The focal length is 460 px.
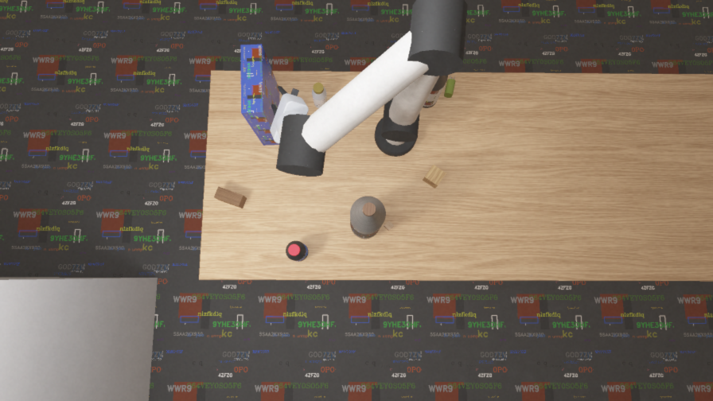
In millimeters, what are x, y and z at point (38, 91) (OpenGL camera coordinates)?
(-1424, 487, -2039)

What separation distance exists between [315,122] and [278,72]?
0.609 m

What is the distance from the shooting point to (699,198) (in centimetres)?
136.6

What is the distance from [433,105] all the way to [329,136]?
0.610m

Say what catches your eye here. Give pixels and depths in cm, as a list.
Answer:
- cube (434, 177): 132.2 cm
- block (230, 197): 130.1 cm
- charger (450, 87): 137.6 cm
- box (258, 91): 110.9 cm

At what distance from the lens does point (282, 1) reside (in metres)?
2.123

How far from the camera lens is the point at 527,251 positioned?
1335 mm

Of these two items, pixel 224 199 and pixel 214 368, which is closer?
pixel 224 199

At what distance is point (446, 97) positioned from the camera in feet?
4.616

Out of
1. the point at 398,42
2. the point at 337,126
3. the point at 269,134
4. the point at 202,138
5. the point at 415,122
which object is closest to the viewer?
the point at 398,42

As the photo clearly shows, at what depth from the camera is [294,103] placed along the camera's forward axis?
3.299 feet

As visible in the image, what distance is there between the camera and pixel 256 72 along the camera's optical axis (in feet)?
3.667

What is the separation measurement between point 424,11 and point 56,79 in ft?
6.432

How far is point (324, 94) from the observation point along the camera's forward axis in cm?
131.8

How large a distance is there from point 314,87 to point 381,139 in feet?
0.802

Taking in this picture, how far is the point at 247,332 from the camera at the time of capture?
188.0cm

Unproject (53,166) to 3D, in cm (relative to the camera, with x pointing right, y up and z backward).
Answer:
(-132.0, 14.7, -198.5)

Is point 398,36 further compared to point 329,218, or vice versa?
point 398,36
